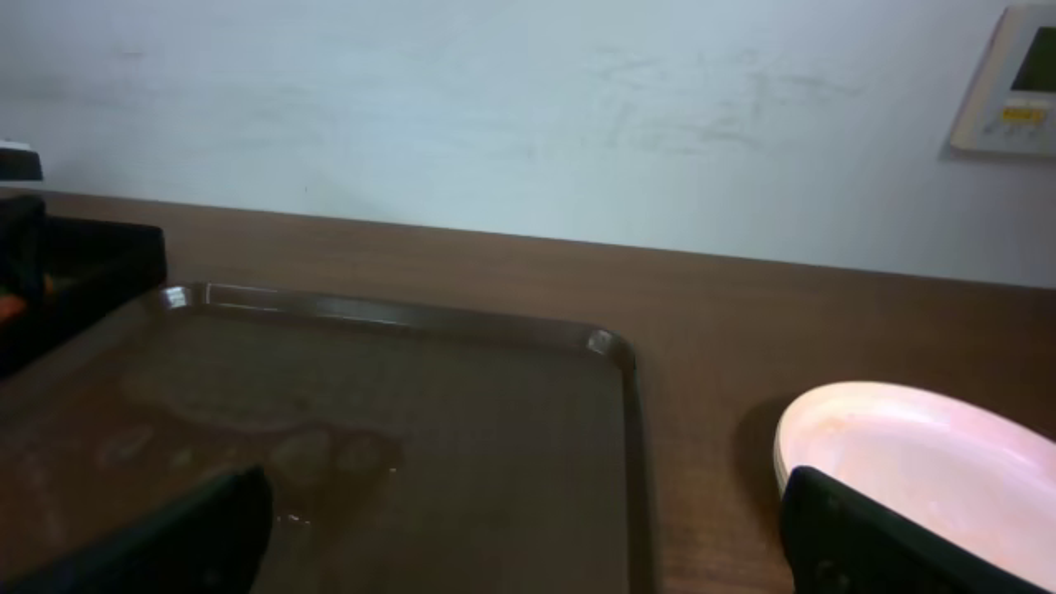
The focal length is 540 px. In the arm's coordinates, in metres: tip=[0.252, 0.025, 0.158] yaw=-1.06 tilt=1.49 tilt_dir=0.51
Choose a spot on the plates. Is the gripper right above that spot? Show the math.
Plates: at (924, 462)
Going straight down, the gripper lands: below the picture
Offset right in the picture ≈ 0.253 m
Offset up in the picture ≈ 0.172 m
Picture right, in the arm's axes = (cos(yaw), sin(yaw)) = (cos(-1.06), sin(-1.06)) = (0.489, -0.872)
Picture up, in the arm's axes = (-sin(yaw), cos(yaw)) = (0.872, 0.489)
Move = offset right × picture right + offset up × picture up = 0.253 × (0.489, -0.872) + 0.172 × (0.872, 0.489) = (0.274, -0.137) m
Target = tip + move = (0.252, 0.025) + (0.274, -0.137) = (0.526, -0.112) m
Length of the move = √(0.274² + (-0.137)²) = 0.306 m
Lined up (within 0.02 m)? 0.306 ≥ 0.02, so no
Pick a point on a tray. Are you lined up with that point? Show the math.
Tray: at (411, 312)
Going straight down, the gripper lands: below the picture
Offset right in the picture ≈ -0.088 m
Offset up in the picture ≈ 0.313 m
Picture right, in the arm's axes = (cos(yaw), sin(yaw)) = (cos(-1.06), sin(-1.06)) = (0.489, -0.872)
Picture up, in the arm's axes = (-sin(yaw), cos(yaw)) = (0.872, 0.489)
Move = offset right × picture right + offset up × picture up = -0.088 × (0.489, -0.872) + 0.313 × (0.872, 0.489) = (0.230, 0.230) m
Target = tip + move = (0.252, 0.025) + (0.230, 0.230) = (0.482, 0.255) m
Length of the move = √(0.230² + 0.230²) = 0.325 m
Lined up (within 0.02 m)? 0.325 ≥ 0.02, so no
